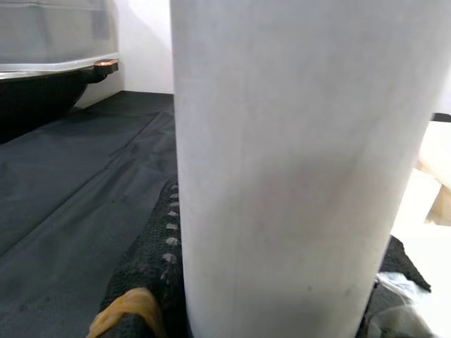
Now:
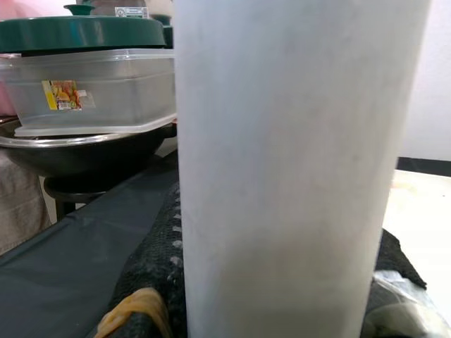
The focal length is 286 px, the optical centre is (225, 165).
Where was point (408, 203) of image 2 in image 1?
hidden
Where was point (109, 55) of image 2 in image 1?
out of view
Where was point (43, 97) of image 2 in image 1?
out of view
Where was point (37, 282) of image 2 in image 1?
out of view
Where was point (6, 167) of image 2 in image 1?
out of view
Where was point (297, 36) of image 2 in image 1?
out of view
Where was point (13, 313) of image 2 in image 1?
out of view
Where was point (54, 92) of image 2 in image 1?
out of view
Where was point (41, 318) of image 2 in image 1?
out of view
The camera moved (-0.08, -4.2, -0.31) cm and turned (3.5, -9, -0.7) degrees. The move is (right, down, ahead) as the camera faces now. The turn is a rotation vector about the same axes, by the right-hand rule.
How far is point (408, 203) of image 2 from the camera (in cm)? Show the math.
Same point in image 1: hidden, so can't triangulate
Estimated depth ≈ 35.2 cm
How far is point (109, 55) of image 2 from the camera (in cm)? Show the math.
Same point in image 1: out of view, so can't triangulate
Estimated depth ≈ 47.8 cm
